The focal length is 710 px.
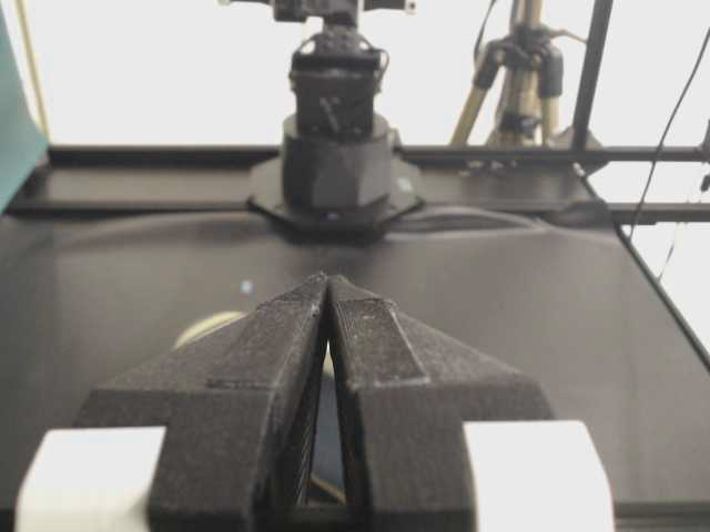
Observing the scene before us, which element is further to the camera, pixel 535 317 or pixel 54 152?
pixel 54 152

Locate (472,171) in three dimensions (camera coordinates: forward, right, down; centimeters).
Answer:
(95.4, 17.5, -12.2)

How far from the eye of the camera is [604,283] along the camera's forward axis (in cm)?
70.8

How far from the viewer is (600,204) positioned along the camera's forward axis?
2.814 ft

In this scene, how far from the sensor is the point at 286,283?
70.3 centimetres

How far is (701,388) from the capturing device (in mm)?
570

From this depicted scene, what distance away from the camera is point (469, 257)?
750 mm

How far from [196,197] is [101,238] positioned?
140 mm

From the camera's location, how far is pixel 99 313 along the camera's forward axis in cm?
65.6

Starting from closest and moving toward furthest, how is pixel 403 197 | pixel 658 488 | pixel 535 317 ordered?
pixel 658 488 < pixel 535 317 < pixel 403 197

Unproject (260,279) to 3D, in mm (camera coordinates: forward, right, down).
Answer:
(710, -83, 18)

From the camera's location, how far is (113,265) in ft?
2.40

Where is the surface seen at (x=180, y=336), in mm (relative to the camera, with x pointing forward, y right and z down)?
(627, -144, 67)

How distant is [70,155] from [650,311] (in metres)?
0.76

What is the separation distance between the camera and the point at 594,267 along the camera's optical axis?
73.5cm

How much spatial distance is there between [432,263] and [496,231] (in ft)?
0.36

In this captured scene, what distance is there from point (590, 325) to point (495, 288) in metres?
0.10

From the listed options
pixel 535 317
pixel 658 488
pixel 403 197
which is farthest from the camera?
pixel 403 197

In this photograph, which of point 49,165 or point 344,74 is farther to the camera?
point 49,165

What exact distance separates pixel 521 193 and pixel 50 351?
0.58m

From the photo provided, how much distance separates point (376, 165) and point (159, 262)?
261 millimetres

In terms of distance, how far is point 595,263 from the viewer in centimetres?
74.2
